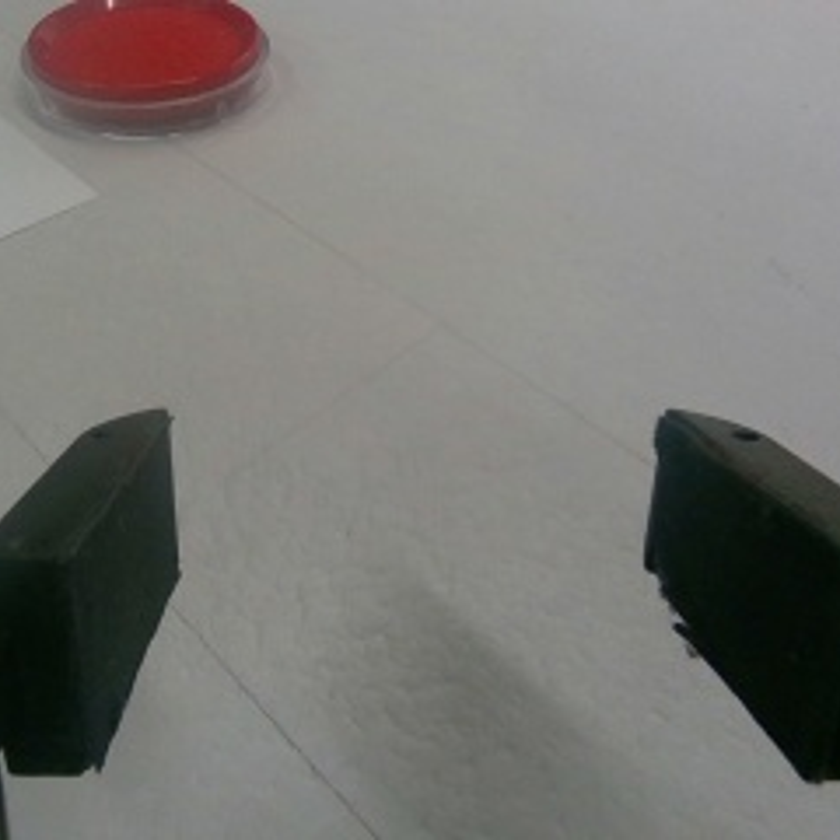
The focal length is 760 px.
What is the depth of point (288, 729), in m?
0.123
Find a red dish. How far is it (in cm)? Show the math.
Location: (148, 57)
Edge pixels: (26, 68), (264, 68)
Apparent size = 264 - 26 = 238 px
Actual size ~ 7.3 cm
Distance from the camera = focal length * actual size / apparent size = 760 * 7.3 / 238 = 23.3 cm
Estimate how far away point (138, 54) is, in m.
0.245
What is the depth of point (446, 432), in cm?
16.4
